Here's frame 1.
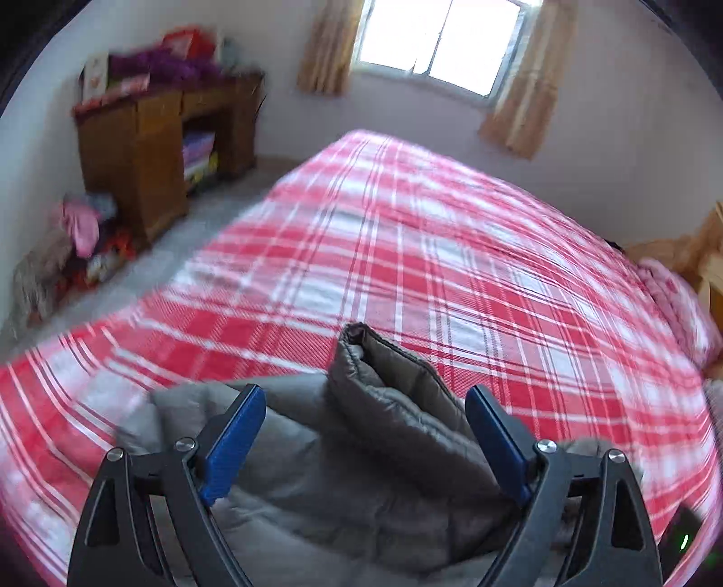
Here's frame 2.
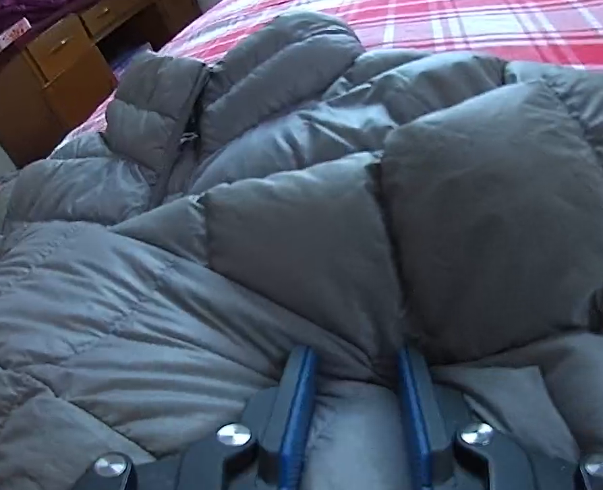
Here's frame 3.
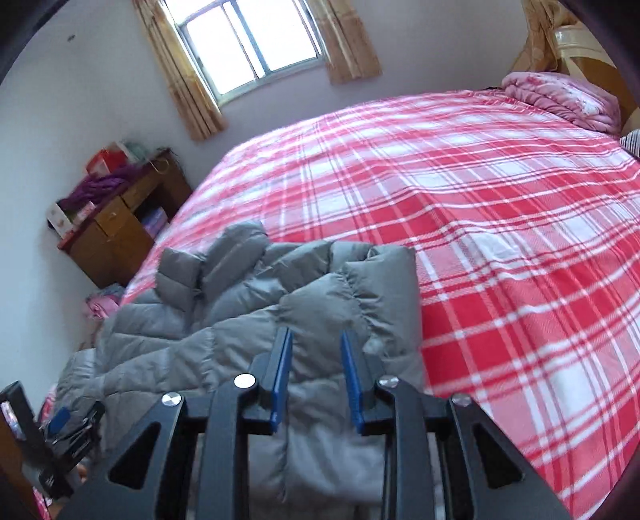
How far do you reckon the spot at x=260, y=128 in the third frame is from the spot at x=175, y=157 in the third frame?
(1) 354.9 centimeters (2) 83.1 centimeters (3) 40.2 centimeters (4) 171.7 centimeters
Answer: (2) 83.1 centimeters
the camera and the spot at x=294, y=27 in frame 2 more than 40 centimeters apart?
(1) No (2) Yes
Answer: (1) No
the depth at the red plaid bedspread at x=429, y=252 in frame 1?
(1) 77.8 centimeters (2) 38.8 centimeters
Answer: (2) 38.8 centimeters
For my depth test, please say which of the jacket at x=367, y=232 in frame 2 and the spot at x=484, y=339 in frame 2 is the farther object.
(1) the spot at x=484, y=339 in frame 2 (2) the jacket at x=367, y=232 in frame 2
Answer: (2) the jacket at x=367, y=232 in frame 2
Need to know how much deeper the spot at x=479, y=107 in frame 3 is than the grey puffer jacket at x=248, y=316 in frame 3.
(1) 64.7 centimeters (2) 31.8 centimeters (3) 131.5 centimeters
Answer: (2) 31.8 centimeters
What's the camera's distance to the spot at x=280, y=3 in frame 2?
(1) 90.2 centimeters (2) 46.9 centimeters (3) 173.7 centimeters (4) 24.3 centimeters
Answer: (2) 46.9 centimeters
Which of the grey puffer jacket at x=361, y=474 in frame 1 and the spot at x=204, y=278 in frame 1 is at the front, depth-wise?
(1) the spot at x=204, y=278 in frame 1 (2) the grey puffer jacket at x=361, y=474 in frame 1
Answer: (2) the grey puffer jacket at x=361, y=474 in frame 1
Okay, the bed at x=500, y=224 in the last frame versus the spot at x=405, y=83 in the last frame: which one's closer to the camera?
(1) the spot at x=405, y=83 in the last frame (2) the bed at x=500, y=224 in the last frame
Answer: (2) the bed at x=500, y=224 in the last frame
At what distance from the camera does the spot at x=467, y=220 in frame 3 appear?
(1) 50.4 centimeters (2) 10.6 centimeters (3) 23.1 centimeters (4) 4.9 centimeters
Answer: (3) 23.1 centimeters
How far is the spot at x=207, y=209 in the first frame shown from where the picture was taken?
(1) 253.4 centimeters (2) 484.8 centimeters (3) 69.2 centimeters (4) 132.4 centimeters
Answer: (4) 132.4 centimeters
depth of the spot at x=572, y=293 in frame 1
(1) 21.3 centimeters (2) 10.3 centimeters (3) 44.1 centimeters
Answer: (3) 44.1 centimeters
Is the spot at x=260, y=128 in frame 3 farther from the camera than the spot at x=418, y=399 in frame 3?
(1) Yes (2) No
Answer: (1) Yes
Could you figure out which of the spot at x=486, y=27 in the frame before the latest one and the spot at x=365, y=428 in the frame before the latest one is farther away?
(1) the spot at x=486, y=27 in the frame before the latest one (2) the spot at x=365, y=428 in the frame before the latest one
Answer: (1) the spot at x=486, y=27 in the frame before the latest one
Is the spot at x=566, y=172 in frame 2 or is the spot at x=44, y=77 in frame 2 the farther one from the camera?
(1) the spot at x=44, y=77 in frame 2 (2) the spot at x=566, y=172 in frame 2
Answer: (1) the spot at x=44, y=77 in frame 2
